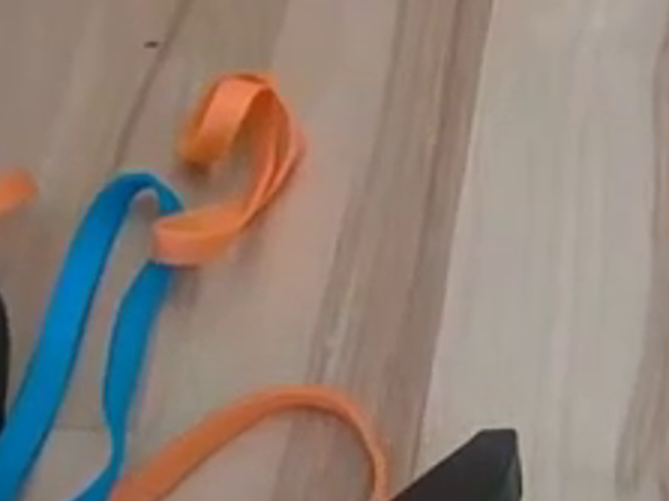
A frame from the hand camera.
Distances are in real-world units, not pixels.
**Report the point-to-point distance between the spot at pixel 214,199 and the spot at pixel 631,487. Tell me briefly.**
My estimate is 101 mm.

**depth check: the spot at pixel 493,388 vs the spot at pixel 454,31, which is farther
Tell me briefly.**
That's the spot at pixel 454,31.

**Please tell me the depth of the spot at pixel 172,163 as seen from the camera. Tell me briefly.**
Estimated at 213 mm.

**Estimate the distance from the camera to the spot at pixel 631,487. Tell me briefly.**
The depth is 153 mm.

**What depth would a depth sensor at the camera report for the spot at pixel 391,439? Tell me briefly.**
I'd say 168 mm.

